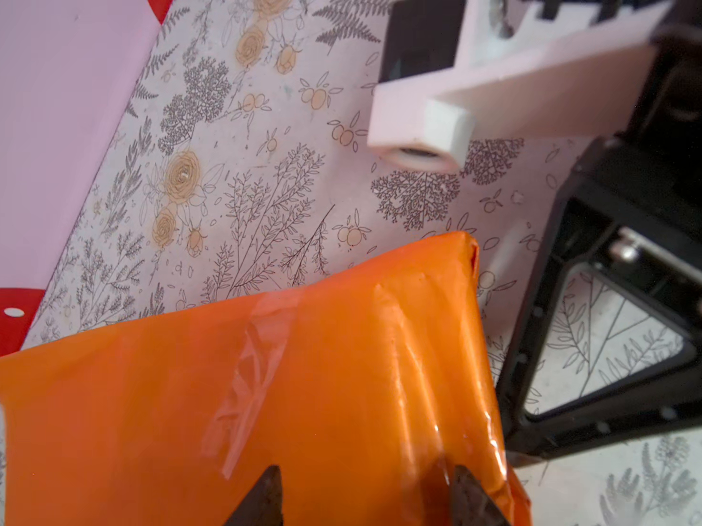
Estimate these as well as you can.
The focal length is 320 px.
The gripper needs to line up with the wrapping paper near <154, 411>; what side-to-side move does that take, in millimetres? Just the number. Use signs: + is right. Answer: -92
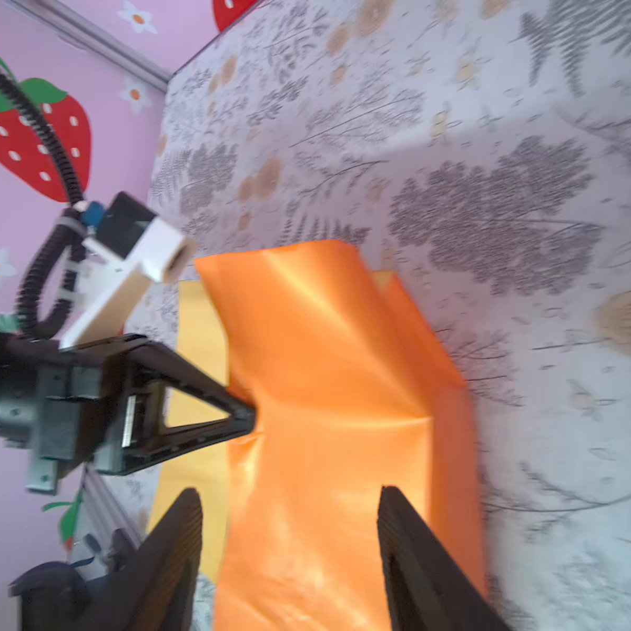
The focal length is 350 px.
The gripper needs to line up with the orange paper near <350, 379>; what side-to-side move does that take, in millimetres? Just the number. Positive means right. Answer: 27
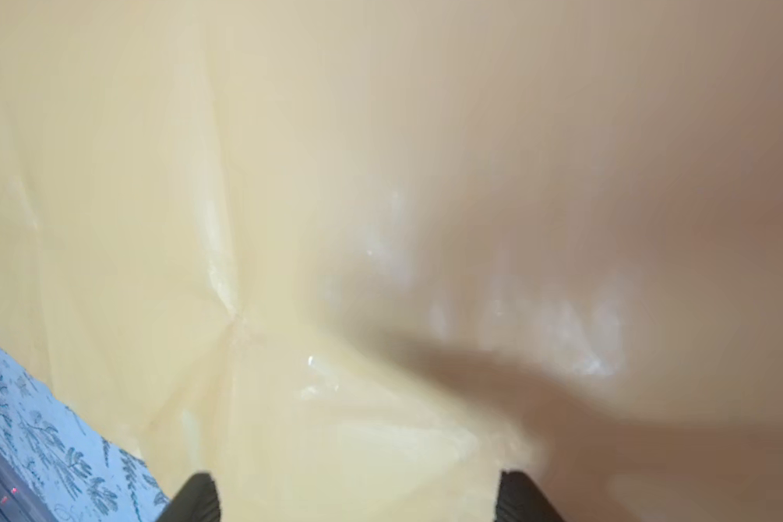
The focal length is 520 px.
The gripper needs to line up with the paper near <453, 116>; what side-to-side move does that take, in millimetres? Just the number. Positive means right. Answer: 16
